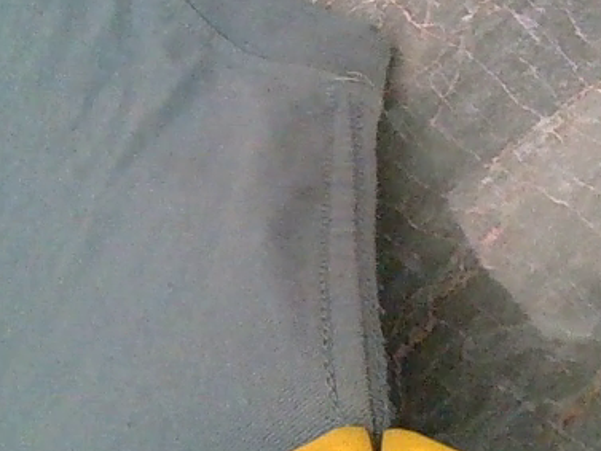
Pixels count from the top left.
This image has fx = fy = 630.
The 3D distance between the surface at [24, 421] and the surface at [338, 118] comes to 164 mm.
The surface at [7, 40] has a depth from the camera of 273 mm.
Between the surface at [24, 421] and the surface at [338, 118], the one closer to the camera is the surface at [338, 118].
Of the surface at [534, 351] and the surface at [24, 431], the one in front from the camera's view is the surface at [534, 351].
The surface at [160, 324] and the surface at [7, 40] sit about 142 mm from each other.
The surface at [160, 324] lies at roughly 220 mm from the camera.
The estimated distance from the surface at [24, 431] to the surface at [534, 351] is 189 mm.
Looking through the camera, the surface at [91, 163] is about 245 mm away.
